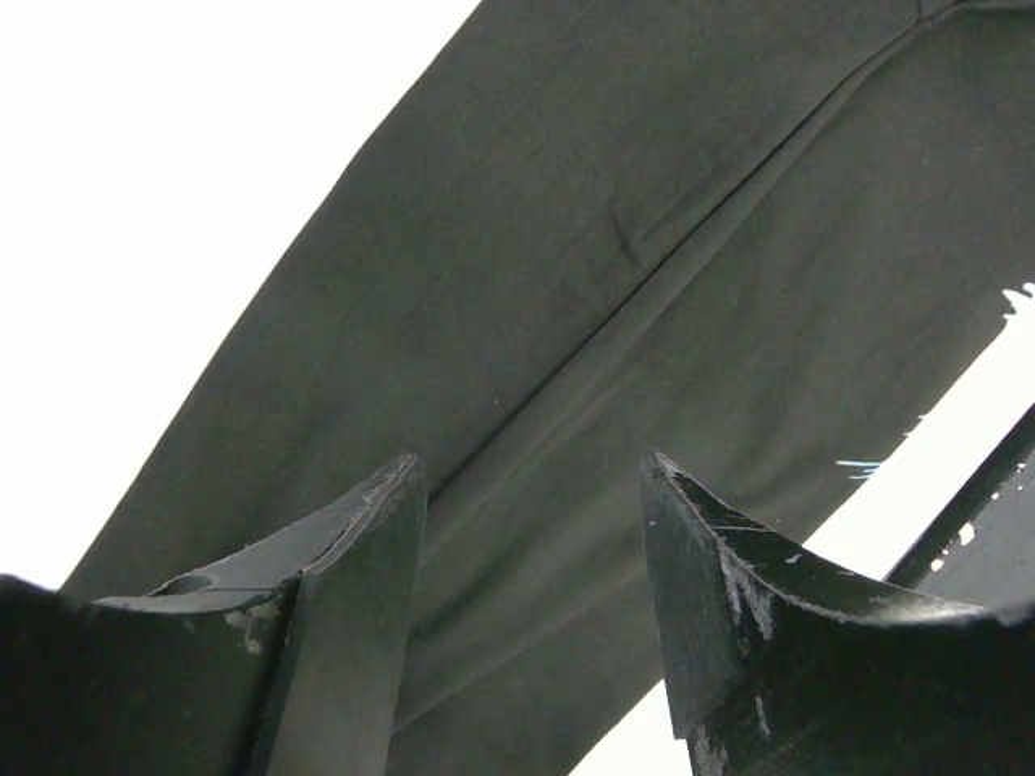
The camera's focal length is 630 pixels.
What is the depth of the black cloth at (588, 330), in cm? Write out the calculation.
Actual span ≈ 21.7 cm
Edges: (365, 147), (821, 521)
Apparent span = √((821 - 365)² + (521 - 147)²) = 590 px
Depth = focal length · actual span / apparent span = 630 · 21.7 / 590 = 23.2 cm
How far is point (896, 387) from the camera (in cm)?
23.6
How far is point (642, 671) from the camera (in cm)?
27.3
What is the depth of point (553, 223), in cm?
20.9
